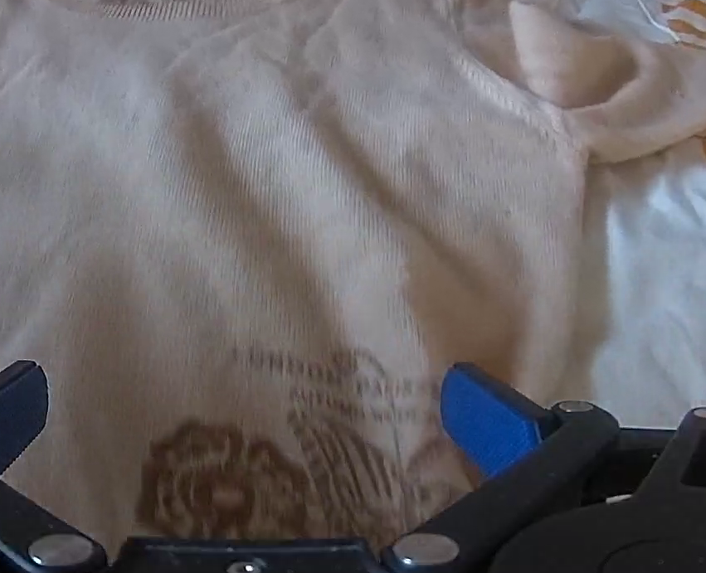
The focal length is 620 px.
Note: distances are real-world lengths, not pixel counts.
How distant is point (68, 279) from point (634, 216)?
21.8 cm

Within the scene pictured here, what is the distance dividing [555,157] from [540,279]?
0.180 feet

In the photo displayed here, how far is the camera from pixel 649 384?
0.20 metres

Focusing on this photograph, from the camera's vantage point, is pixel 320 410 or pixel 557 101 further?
pixel 557 101

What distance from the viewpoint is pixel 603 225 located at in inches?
9.13

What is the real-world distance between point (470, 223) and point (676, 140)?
0.12 m

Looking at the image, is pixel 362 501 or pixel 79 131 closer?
pixel 362 501

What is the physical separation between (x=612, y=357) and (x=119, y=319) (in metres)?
0.17

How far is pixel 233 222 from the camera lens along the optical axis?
209mm

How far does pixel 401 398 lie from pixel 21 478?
0.367 ft

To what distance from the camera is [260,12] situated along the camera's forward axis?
27.6 cm

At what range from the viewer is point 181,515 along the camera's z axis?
0.16m

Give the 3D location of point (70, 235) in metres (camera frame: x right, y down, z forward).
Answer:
(-0.100, -0.017, 0.204)

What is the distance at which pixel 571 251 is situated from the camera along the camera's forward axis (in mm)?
218

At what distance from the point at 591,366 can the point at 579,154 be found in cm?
8.7

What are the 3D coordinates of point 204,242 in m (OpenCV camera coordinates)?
(-0.050, -0.015, 0.204)

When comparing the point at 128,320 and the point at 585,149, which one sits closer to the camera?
the point at 128,320

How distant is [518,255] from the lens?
21.8cm

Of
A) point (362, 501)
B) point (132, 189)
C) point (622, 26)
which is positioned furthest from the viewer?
point (622, 26)

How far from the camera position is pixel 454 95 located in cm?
25.1

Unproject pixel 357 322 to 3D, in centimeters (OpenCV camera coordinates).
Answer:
(0.1, 1.1, 19.3)

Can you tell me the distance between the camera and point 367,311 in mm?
191

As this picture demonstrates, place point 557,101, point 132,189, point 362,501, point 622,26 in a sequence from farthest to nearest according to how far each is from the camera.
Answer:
point 622,26
point 557,101
point 132,189
point 362,501
